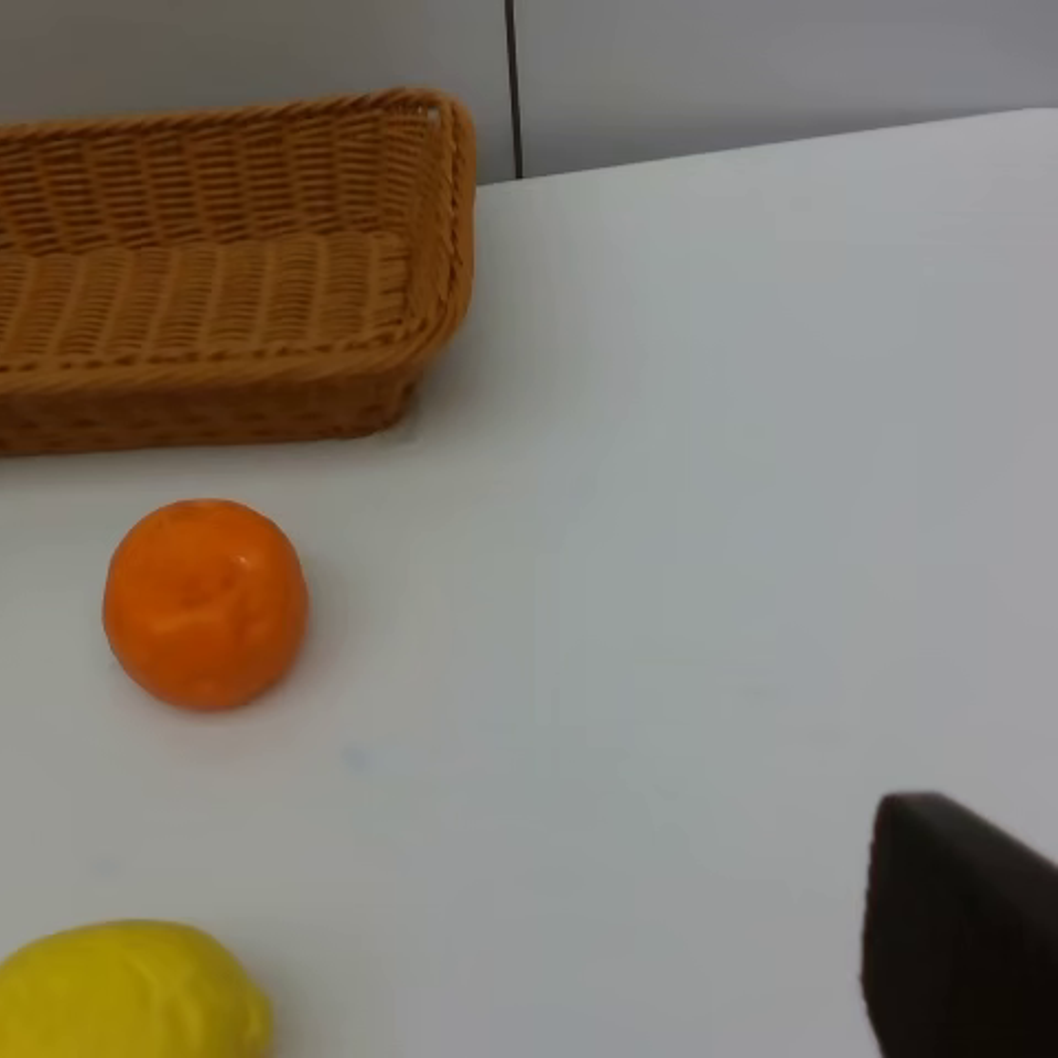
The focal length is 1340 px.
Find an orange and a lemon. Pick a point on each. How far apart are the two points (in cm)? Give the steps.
Orange: pixel (206, 605), depth ~ 44.5 cm
Lemon: pixel (115, 992), depth ~ 34.5 cm
Gap in the image plane ~ 9.4 cm
Depth gap = 44.5 - 34.5 = 10.0 cm
Straight-line distance = sqrt(gap in the image plane**2 + depth gap**2) = sqrt(9.4**2 + 10.0**2) = 13.7 cm
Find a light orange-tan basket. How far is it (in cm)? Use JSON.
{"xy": [124, 289], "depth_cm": 65.2}
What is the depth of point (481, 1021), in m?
0.387
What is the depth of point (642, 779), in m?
0.435
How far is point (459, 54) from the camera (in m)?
0.648
